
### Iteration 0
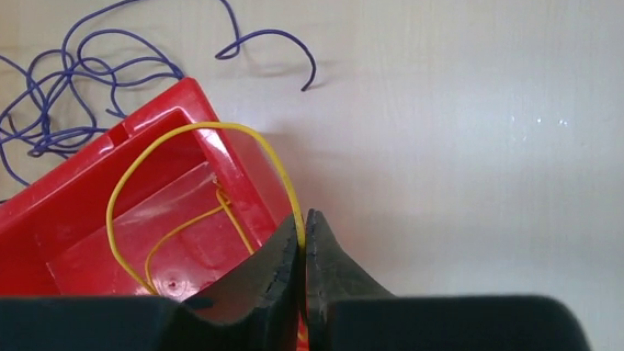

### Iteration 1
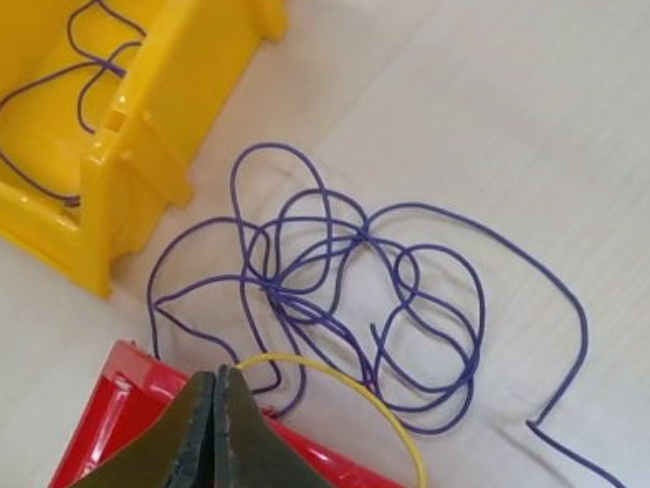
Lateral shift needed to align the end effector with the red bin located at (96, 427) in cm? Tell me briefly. Maybe 4.6 cm to the left.
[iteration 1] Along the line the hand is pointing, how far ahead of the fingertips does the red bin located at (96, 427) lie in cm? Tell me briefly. Approx. 3.4 cm.
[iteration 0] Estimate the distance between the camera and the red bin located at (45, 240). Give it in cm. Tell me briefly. About 20.5 cm from the camera.
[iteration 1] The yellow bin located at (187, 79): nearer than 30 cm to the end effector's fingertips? Yes
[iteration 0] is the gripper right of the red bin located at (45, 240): Yes
